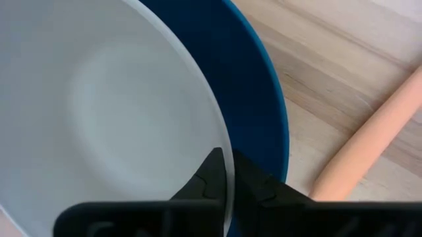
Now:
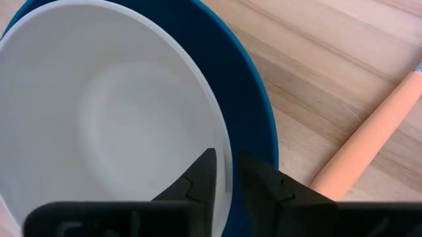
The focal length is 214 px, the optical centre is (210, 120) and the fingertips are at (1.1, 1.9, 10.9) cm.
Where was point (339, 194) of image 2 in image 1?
[347, 187]
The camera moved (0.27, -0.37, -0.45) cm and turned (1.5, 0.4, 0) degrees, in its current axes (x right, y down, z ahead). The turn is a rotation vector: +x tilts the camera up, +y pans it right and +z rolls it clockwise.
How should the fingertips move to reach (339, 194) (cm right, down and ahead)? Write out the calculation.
Same point in image 1: (347, 187)
Lens distortion: small
Corrected for the turn = (347, 187) rotated by (-1.5, -0.4, 0) degrees = (346, 193)
Disparity in x = 346 − 339 = 7 px, too small to triangulate
Estimated depth ≈ 14.2 cm
Right of the camera ≈ 8.7 cm
Down from the camera ≈ 5.0 cm
From the fingertips = (right, down, depth) − fingertips = (8.7, 5.0, 14.2) − (1.1, 1.9, 10.9) = (7.6, 3.1, 3.3) cm
Between the fingers? no
